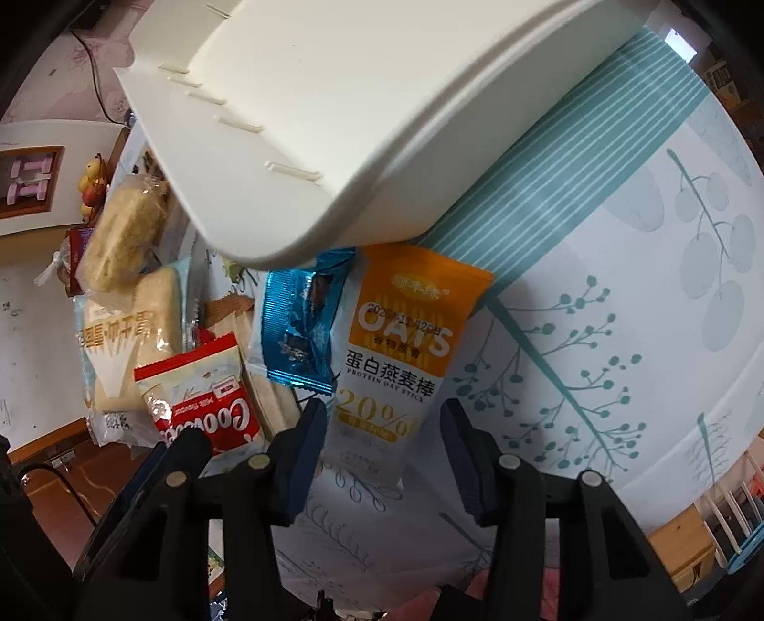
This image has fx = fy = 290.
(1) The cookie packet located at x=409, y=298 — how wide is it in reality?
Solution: 6.0 centimetres
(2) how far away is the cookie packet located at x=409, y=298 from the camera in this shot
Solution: 12.9 centimetres
